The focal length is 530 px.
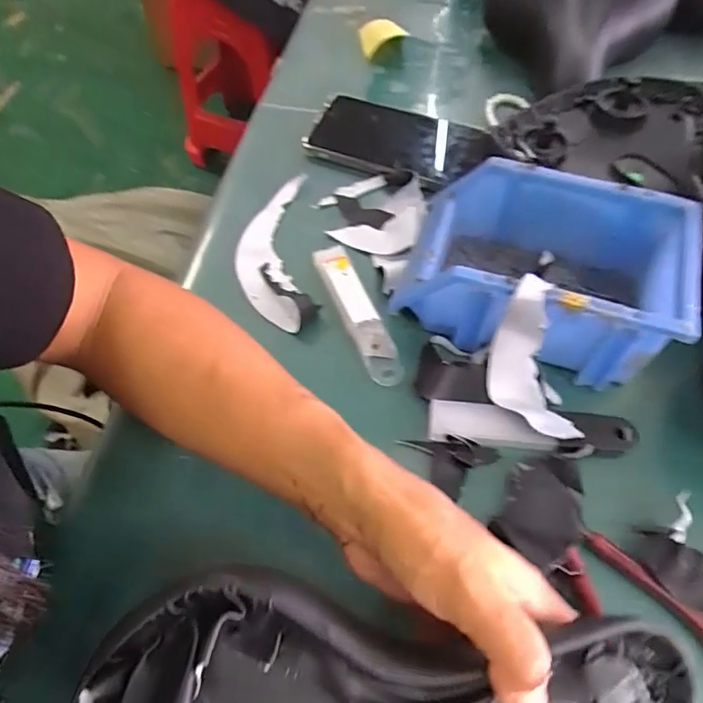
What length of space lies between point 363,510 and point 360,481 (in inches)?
0.50

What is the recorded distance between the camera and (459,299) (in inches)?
13.72

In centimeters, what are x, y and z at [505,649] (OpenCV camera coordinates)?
(5.4, 10.5, 18.4)

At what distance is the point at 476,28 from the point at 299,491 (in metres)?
0.65

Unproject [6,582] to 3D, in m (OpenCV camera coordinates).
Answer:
(-0.131, 0.088, 0.195)

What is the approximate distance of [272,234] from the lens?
1.480 feet

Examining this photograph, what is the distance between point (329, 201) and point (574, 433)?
282mm

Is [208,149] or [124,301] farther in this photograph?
[208,149]

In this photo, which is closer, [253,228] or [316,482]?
[316,482]

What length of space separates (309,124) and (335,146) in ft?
0.16

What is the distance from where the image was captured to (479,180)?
0.40 meters

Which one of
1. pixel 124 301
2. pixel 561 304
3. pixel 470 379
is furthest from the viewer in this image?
pixel 470 379

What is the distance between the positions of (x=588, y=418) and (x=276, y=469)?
210mm

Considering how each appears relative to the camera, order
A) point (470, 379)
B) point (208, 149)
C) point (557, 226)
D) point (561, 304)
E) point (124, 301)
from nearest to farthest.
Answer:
point (124, 301) → point (561, 304) → point (470, 379) → point (557, 226) → point (208, 149)

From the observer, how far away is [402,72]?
60.0cm

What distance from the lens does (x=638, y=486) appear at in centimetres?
34.0

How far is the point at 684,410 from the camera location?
0.37m

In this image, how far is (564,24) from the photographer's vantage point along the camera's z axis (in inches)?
25.12

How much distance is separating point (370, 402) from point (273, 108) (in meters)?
0.35

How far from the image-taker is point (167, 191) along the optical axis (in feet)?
3.42

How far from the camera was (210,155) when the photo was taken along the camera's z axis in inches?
67.49

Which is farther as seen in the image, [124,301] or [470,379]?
[470,379]

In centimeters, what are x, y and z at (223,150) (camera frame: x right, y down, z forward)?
(-39.8, -61.8, 166.8)
